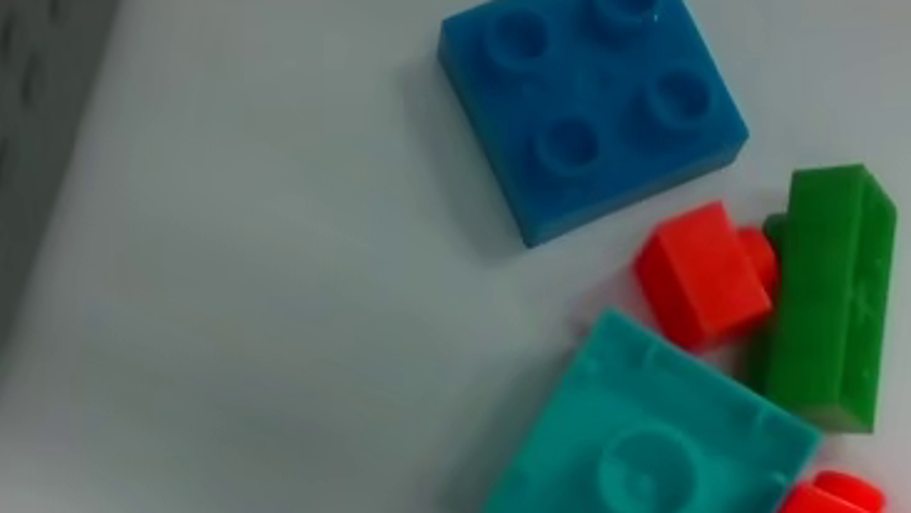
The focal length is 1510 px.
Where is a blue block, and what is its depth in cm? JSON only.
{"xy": [591, 88], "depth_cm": 19.6}
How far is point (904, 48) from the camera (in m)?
0.209
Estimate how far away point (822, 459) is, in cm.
19.8
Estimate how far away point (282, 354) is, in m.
0.198
